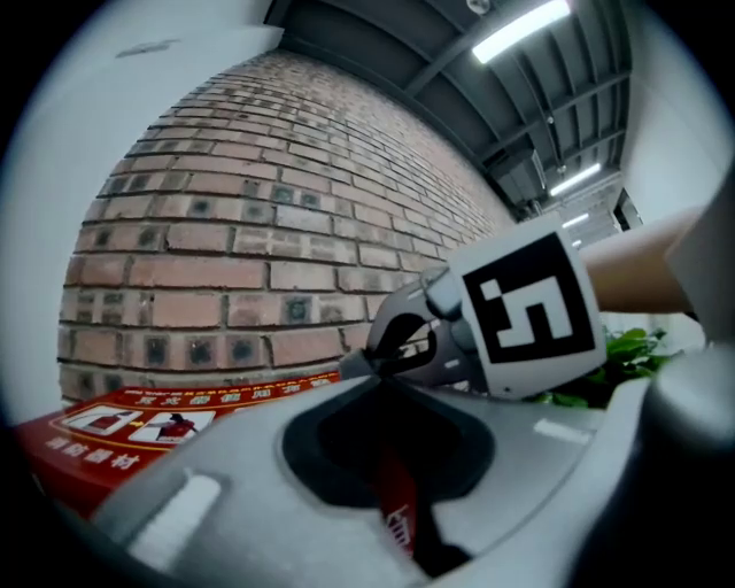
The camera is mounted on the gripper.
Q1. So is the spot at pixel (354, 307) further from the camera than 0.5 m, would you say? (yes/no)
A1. no

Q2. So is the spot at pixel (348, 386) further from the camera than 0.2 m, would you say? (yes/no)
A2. no

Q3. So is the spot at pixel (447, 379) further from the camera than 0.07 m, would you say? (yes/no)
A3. yes

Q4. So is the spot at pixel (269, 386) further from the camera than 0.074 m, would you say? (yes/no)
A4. yes

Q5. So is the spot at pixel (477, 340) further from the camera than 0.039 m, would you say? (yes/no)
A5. yes

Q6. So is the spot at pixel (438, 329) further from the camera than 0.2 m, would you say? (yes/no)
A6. no

